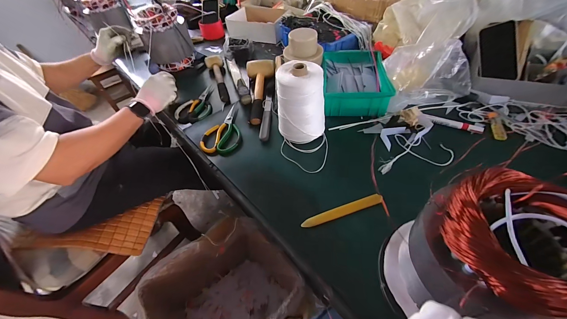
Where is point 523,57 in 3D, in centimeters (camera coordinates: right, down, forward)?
(62.3, -26.4, 61.7)

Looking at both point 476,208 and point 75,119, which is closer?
point 476,208

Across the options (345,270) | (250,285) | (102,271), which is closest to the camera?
(345,270)

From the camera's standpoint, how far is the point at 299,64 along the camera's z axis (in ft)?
1.603

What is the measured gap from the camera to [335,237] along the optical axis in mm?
411

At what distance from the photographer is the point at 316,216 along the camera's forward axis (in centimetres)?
44.1

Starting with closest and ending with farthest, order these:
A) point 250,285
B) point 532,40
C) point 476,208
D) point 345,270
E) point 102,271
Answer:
point 476,208 < point 345,270 < point 532,40 < point 102,271 < point 250,285

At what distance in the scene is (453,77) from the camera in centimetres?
64.3

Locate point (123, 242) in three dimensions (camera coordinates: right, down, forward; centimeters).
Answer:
(-49.3, 25.6, 73.1)

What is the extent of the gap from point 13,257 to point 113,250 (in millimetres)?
262

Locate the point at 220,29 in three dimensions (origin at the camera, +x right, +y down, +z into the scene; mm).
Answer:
(-296, -610, 1115)

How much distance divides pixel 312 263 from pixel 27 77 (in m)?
0.884

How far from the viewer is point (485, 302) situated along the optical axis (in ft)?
0.697

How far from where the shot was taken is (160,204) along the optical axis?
830mm

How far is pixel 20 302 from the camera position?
1.911ft

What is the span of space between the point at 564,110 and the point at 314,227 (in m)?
0.733

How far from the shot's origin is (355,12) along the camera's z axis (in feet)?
3.023

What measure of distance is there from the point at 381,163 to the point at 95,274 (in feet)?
2.982

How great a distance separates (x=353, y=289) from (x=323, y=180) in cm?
21.6

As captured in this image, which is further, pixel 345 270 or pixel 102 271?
pixel 102 271

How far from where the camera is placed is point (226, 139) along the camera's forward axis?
0.614 m

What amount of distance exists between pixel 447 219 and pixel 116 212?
2.901 feet

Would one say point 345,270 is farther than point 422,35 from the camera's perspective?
No
